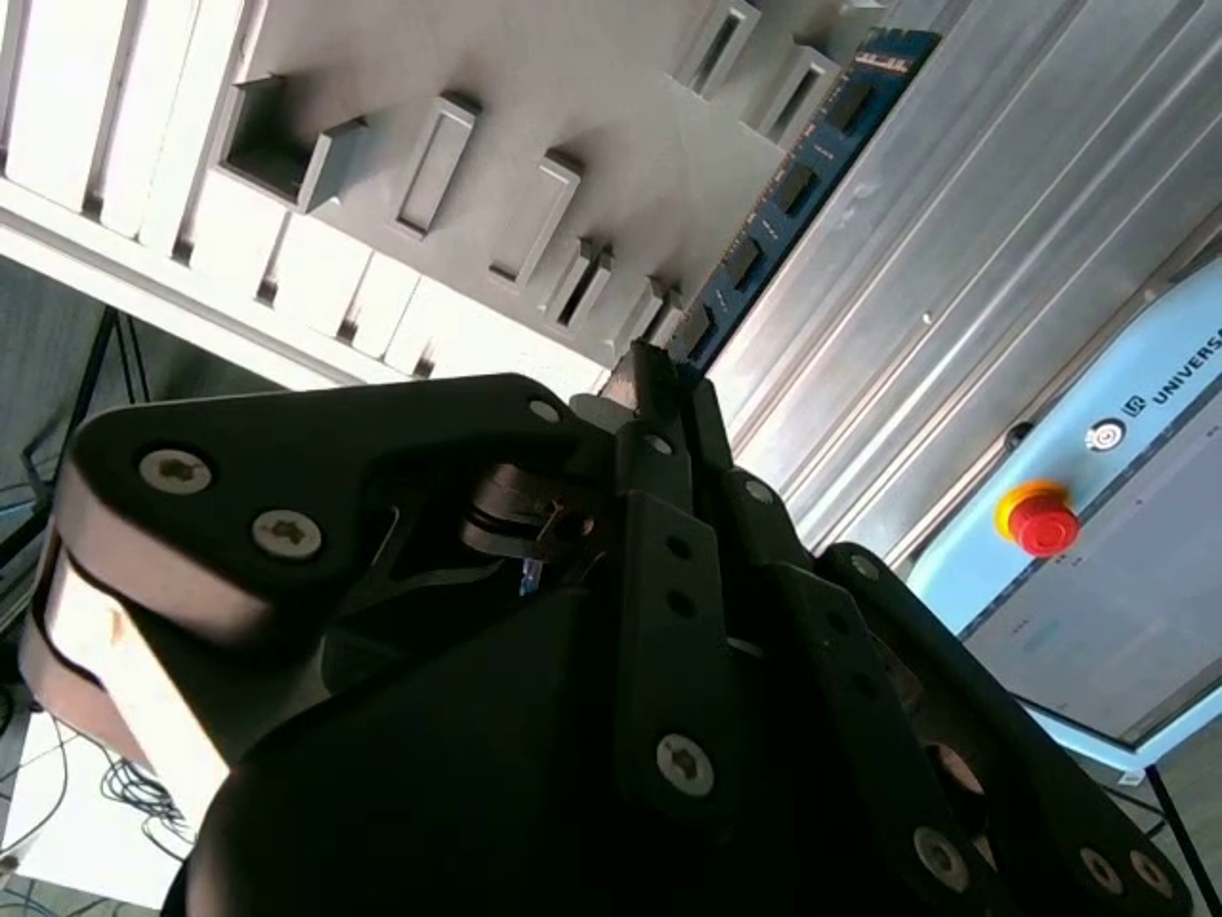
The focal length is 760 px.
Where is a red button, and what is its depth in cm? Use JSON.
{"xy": [1045, 526], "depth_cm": 35.7}
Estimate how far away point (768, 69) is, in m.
0.299
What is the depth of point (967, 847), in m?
0.072
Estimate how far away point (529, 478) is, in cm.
11.2
